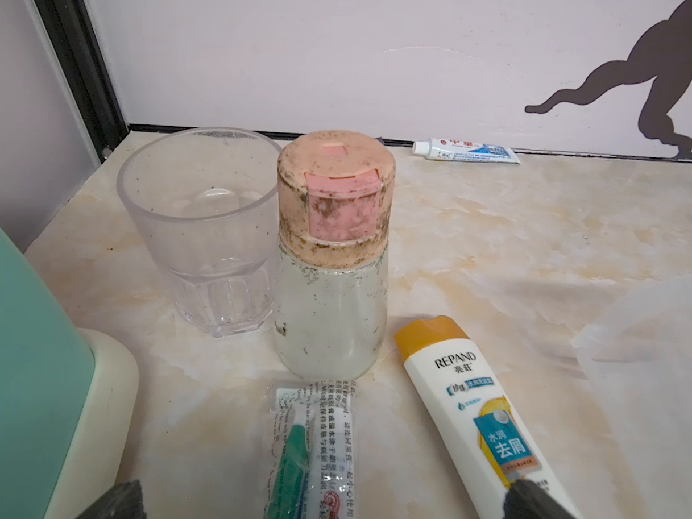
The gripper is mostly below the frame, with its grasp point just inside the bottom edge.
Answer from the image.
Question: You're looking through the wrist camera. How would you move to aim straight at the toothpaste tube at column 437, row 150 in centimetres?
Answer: right by 11.7; up by 3.3

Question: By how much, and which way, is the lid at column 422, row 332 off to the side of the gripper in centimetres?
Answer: right by 5.8

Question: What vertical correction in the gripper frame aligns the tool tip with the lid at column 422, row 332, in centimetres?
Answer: down by 2.8

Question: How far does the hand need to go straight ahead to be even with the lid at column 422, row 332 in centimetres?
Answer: 11.7

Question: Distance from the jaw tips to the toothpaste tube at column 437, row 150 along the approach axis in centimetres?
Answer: 33.0

